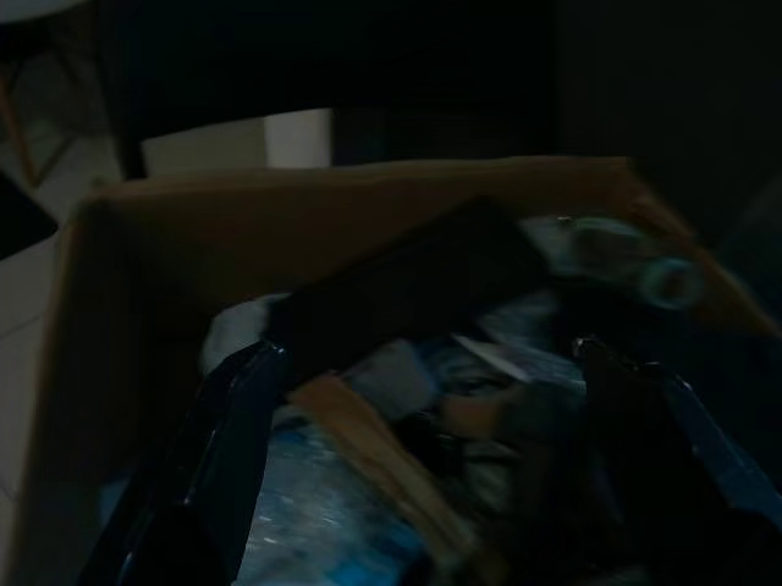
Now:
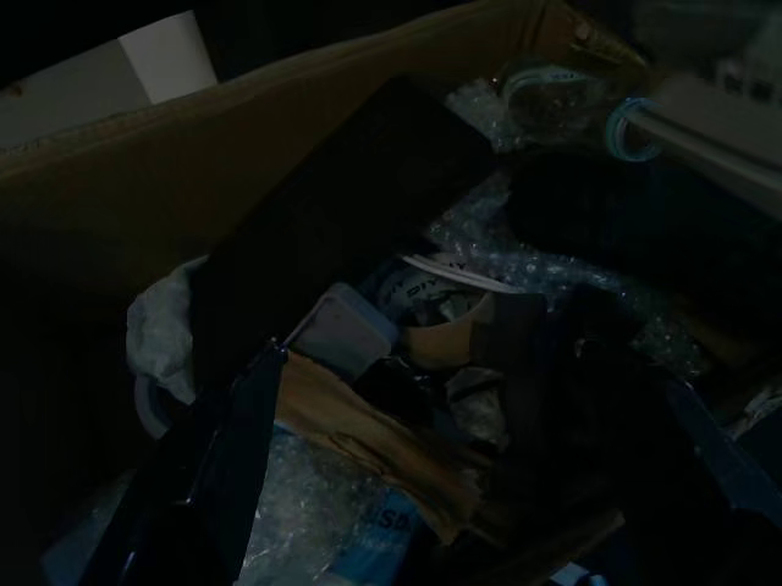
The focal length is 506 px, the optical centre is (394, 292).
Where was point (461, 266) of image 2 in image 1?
[501, 357]
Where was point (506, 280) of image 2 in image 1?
[538, 377]
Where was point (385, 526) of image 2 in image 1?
[383, 552]
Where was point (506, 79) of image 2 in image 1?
[572, 220]
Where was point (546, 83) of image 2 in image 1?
[606, 231]
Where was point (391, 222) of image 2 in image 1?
[455, 303]
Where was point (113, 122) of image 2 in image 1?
[265, 173]
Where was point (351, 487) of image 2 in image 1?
[367, 507]
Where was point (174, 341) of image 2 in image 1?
hidden
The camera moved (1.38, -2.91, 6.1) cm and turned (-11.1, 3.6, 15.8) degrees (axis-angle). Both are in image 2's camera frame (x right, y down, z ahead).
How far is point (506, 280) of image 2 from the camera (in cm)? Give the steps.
In image 1: (538, 377)
Lens distortion: small
Without the rotation = (538, 377) rotated by (11.1, -3.6, -15.8) degrees = (508, 242)
Parallax in y = 242 - 280 = -38 px
Pixels from centre = 242 - 292 = -50 px
Depth = (focal length * move down - pixels from centre * move ahead) / parallax = (506 * (-2.91) - (-50) * 6.1) / (-38) = (-1472.46 - (-305)) / (-38) = -1167.46 / (-38) = 30.7 cm
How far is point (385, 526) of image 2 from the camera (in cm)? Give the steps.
In image 1: (383, 552)
Lens distortion: small
Without the rotation = (383, 552) rotated by (11.1, -3.6, -15.8) degrees = (407, 437)
Parallax in y = 437 - 526 = -89 px
Pixels from centre = 437 - 292 = 145 px
Depth = (focal length * move down - pixels from centre * move ahead) / parallax = (506 * (-2.91) - 145 * 6.1) / (-89) = (-1472.46 - 884.5) / (-89) = -2356.96 / (-89) = 26.5 cm
